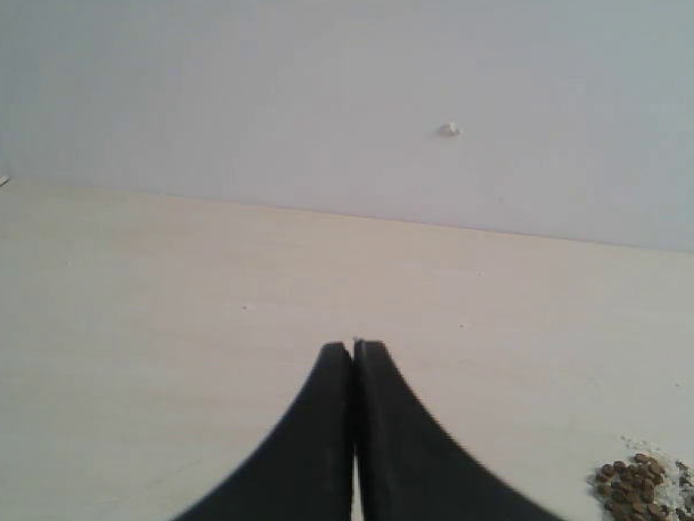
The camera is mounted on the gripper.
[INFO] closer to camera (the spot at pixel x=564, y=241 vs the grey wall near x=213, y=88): the grey wall near x=213, y=88
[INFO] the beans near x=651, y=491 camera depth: 39 centimetres
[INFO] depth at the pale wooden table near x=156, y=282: 54 centimetres
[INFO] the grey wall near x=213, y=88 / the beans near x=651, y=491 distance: 56 centimetres
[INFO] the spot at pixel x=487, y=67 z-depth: 61 centimetres
